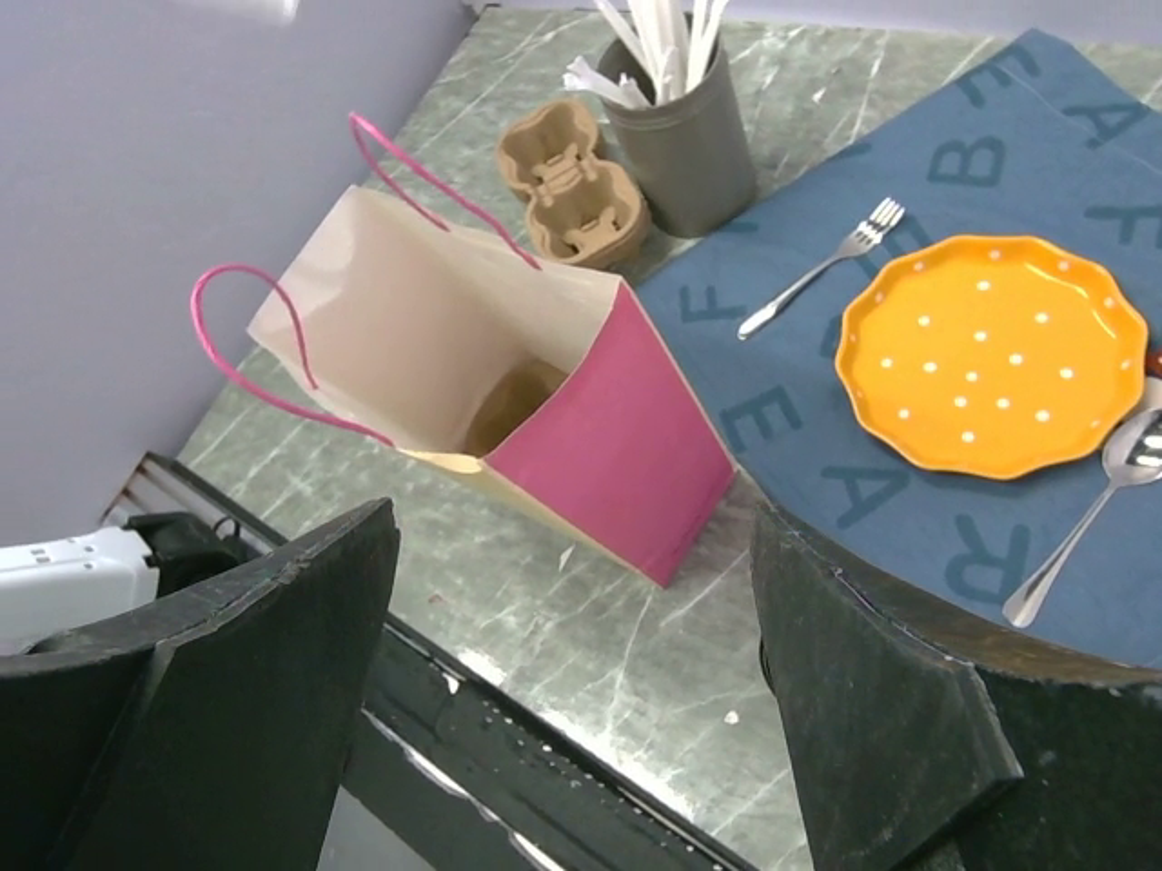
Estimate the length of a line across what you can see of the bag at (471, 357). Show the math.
Physical size ≈ 33.3 cm
Endpoints: (301, 253), (714, 507)
Apparent size = √((714 - 301)² + (507 - 253)²) = 485 px
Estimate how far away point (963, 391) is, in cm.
51.2
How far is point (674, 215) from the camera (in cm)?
64.5
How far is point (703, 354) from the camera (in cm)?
60.9
